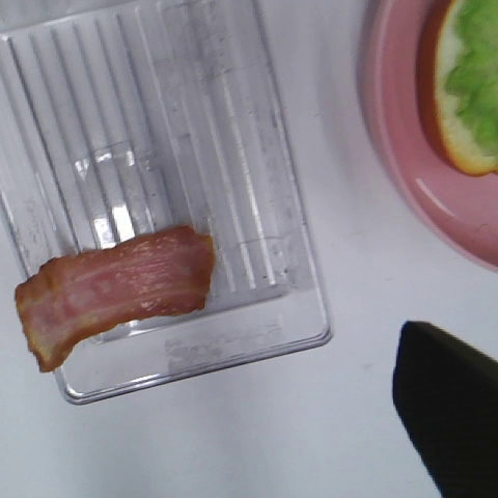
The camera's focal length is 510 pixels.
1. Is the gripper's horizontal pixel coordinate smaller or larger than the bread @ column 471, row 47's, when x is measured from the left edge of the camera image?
Smaller.
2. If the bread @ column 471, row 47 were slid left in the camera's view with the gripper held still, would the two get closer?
Yes.
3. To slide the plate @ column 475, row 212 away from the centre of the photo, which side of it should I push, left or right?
Left.
